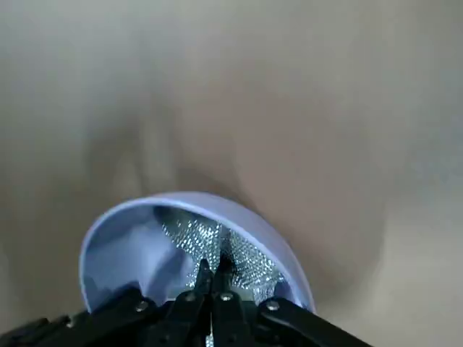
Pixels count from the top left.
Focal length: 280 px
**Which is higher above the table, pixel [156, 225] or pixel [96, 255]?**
Pixel [96, 255].

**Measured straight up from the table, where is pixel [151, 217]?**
27 mm.

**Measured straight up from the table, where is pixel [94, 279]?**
54 mm.

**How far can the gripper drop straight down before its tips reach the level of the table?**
40 mm.

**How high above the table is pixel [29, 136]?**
0 mm.

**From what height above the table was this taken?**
166 mm.

